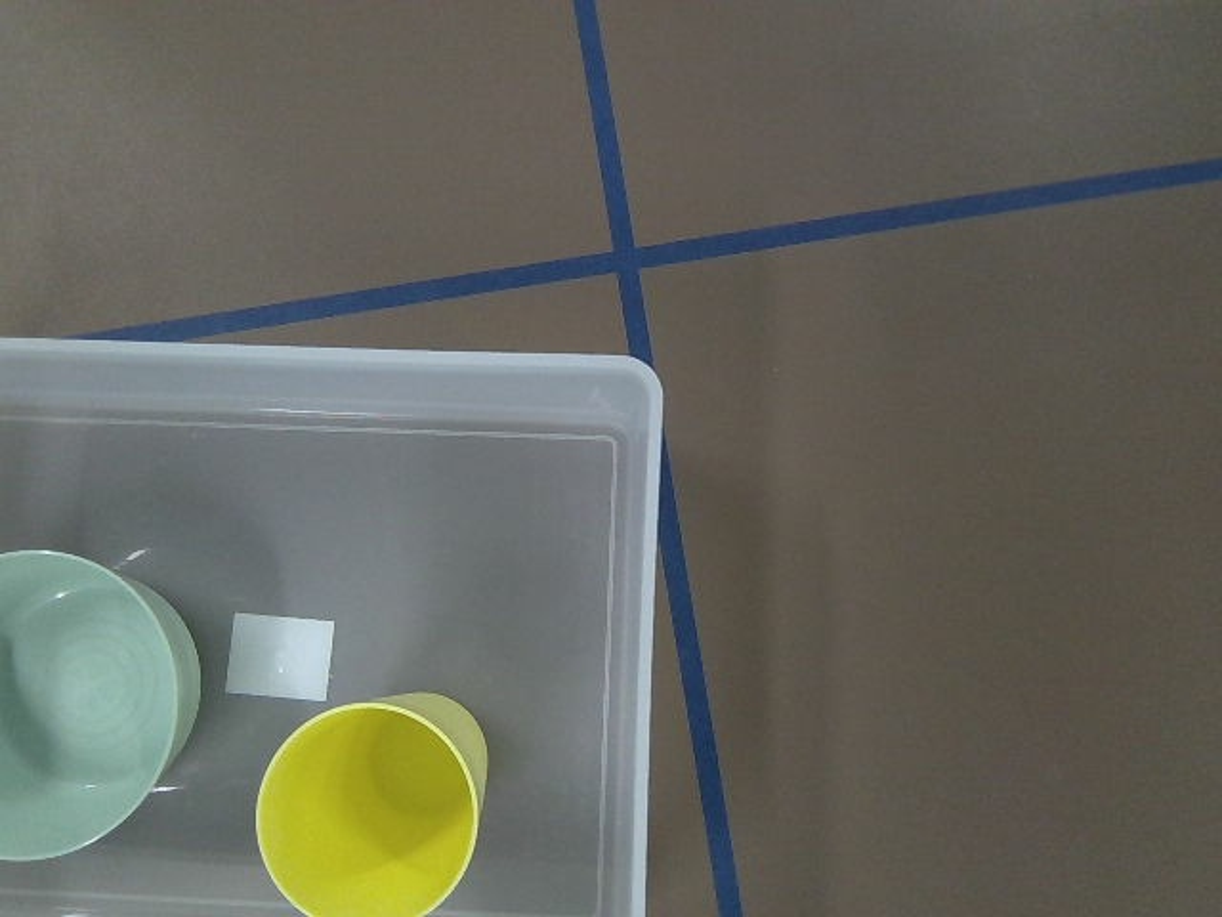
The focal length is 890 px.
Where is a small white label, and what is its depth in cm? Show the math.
Position in the image: (277, 654)
Edge pixels: (232, 652), (329, 661)
Apparent size = √((329 - 232)² + (661 - 652)²) = 97 px
Real size ≈ 4.4 cm
Depth = focal length × real size / apparent size = 890 × 4.4 / 97 = 40.4 cm
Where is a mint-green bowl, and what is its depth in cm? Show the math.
Position in the image: (100, 663)
Edge pixels: (100, 566), (100, 835)
Apparent size = 835 - 566 = 269 px
Real size ≈ 11.2 cm
Depth = focal length × real size / apparent size = 890 × 11.2 / 269 = 37.1 cm
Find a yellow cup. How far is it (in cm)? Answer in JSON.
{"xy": [371, 793], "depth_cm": 37.9}
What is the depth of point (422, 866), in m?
0.34
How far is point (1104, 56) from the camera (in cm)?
41.3
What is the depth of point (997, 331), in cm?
40.2
